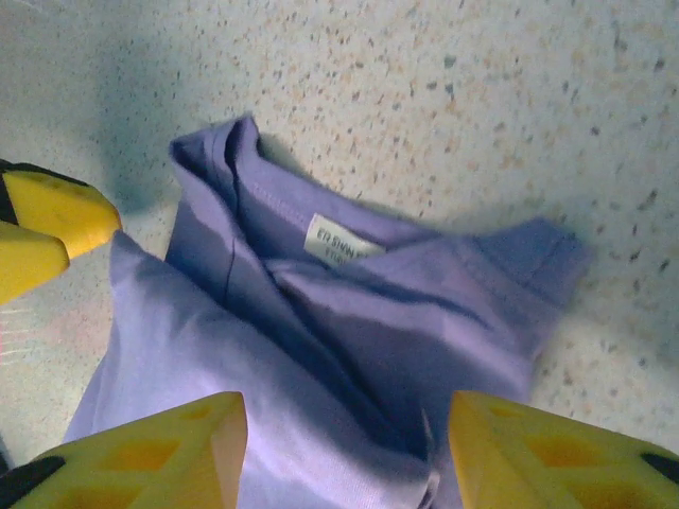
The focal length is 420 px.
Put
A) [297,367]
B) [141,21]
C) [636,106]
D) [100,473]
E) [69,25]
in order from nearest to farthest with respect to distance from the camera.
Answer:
1. [100,473]
2. [636,106]
3. [297,367]
4. [141,21]
5. [69,25]

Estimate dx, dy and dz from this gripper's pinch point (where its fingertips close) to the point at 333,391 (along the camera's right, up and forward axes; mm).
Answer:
(-4, -11, 50)

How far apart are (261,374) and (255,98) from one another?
5.16 inches

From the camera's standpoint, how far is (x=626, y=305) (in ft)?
0.349

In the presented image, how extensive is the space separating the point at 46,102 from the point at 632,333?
47.1 cm

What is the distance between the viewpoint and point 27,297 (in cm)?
42.5

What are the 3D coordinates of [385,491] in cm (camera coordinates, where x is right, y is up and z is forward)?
(1.1, -5.9, 10.5)

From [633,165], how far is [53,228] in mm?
260

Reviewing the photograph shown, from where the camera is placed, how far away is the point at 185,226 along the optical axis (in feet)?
0.707

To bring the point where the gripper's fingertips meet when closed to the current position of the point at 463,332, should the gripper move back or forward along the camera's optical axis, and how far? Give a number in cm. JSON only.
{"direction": "forward", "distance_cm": 2.7}

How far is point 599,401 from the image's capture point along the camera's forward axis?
4.34 inches

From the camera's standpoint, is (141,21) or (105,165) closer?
(141,21)

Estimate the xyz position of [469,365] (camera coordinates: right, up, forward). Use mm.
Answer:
(37, -31, 121)

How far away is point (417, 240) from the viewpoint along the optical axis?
0.140 metres

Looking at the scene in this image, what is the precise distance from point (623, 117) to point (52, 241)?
0.686 feet

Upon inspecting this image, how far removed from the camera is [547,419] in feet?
0.245

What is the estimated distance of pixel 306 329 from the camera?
152 mm

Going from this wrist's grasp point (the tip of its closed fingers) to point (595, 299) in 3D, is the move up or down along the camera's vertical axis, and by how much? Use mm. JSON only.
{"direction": "up", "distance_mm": 24}

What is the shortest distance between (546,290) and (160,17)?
26.5 centimetres

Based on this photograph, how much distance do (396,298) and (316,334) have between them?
0.036 metres

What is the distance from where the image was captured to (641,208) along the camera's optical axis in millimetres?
104

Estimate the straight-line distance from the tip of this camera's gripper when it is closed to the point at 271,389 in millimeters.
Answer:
41

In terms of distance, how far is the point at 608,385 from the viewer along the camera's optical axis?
4.29 inches

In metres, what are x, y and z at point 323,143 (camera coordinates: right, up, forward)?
(-0.007, 0.047, 0.170)

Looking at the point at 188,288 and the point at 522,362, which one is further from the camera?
the point at 188,288

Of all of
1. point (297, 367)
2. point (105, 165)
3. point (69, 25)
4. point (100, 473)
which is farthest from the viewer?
point (69, 25)

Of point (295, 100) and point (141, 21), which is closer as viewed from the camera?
point (295, 100)
